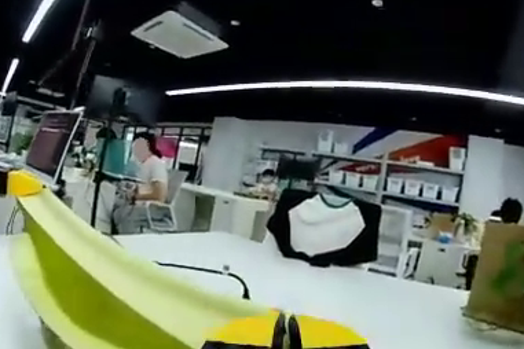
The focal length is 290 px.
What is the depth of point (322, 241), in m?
1.118
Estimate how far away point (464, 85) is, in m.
3.219
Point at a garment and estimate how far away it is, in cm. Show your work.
Position in the image: (343, 232)
Edge pixels: (269, 221), (377, 240)
Span in the image = √((377 − 269)² + (240 − 221)²) = 110 px
Physical span ≈ 45.6 cm
Distance from the camera = focal length × physical span ÷ span in the image = 290 × 45.6 ÷ 110 = 120.2 cm
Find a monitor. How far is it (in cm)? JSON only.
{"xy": [57, 129], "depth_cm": 73.9}
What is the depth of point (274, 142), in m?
6.246
